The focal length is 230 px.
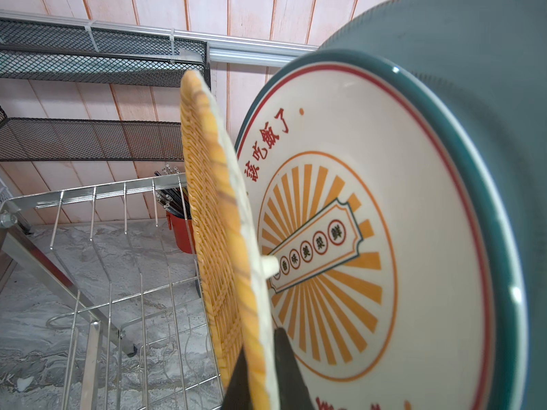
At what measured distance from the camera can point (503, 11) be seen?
0.081 m

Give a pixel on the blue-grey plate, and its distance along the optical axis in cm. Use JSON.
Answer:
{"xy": [529, 160], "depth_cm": 7.8}

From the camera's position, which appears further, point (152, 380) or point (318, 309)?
point (152, 380)

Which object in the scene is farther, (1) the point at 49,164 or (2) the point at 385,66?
(1) the point at 49,164

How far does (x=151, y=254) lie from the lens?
519mm

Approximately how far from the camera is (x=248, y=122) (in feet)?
0.544

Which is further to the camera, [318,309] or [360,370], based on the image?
[318,309]

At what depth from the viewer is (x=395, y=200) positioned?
86mm

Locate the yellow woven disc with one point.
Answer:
(217, 219)

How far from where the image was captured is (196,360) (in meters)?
0.395

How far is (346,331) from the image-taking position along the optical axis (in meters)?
0.114

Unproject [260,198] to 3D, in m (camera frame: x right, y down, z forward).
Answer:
(-0.010, -0.004, 0.171)

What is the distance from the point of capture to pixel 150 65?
297mm

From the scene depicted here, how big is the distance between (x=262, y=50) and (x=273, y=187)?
0.328 meters

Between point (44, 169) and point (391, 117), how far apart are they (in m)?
0.647

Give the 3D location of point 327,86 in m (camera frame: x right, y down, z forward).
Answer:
(0.023, -0.049, 0.104)

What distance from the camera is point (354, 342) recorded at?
11.0 centimetres

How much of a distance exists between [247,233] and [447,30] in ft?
0.358

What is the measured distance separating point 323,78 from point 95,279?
1.856 ft

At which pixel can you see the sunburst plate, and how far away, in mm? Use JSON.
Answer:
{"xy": [341, 255], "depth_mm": 115}
